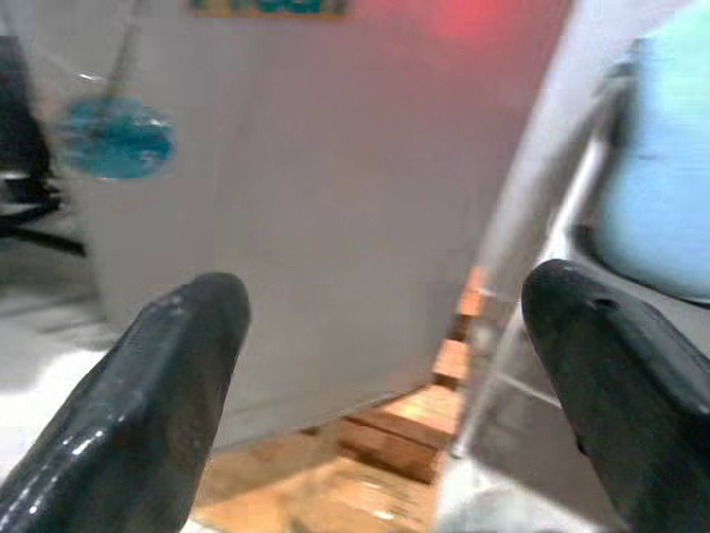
Q1. Say how much deeper the point at (492, 402) sits than the point at (627, 272). I need it in mm.
A1. ~249 mm

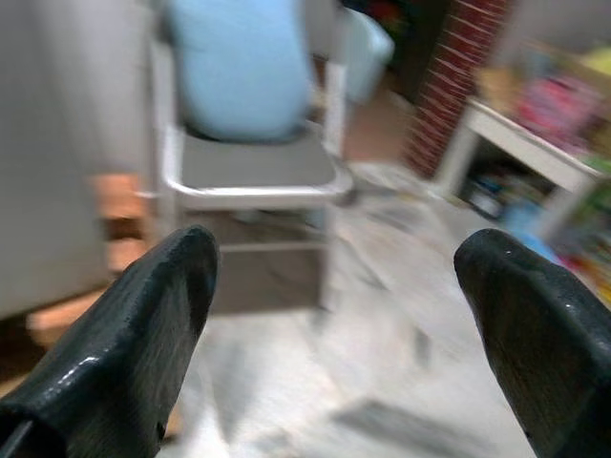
Q2. Say how much deeper the point at (245, 200) sits than the point at (473, 256). I need it in mm.
A2. ~703 mm

